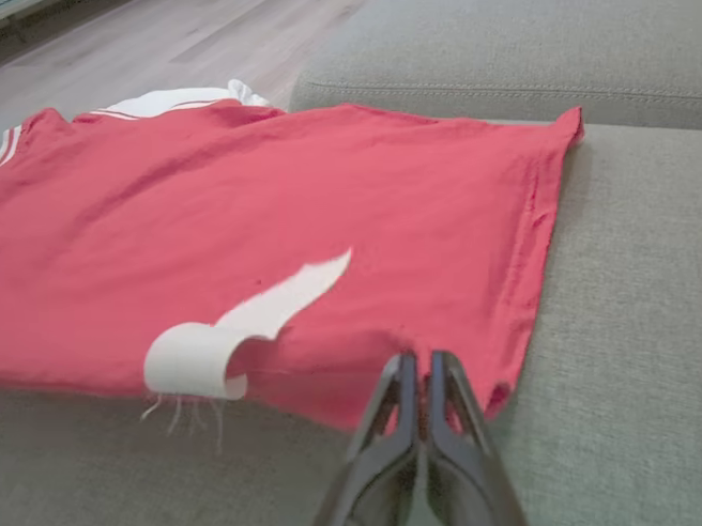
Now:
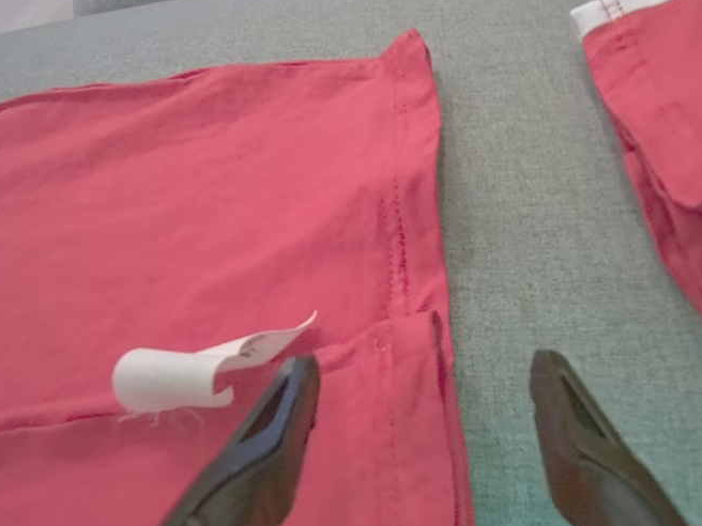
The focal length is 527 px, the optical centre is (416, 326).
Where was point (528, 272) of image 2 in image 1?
[646, 448]
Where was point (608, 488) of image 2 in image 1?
on the gripper
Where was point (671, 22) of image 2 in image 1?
out of view
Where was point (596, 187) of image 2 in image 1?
out of view
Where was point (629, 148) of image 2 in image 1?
out of view
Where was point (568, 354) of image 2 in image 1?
out of view
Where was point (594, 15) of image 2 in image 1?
out of view
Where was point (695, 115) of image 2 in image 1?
out of view
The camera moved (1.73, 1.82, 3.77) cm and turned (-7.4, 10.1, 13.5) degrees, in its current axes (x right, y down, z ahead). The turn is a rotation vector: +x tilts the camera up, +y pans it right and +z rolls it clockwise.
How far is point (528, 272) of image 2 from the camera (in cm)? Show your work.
In image 1: (646, 448)
Lens distortion: small
Without the rotation = (646, 448) rotated by (7.4, -10.1, -13.5) degrees = (553, 331)
Shift in y = 331 − 272 = 59 px
Pixels from centre = 331 − 326 = 5 px
Depth = (focal length × move down − pixels from centre × move ahead) / shift = (527 × 1.82 − 5 × 3.77) / 59 = (959.14 − 18.85) / 59 = 940.29 / 59 = 15.9 cm
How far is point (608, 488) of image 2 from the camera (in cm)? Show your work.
In image 1: it moves with the camera, so can't triangulate
Depth by eye ≈ 7.4 cm
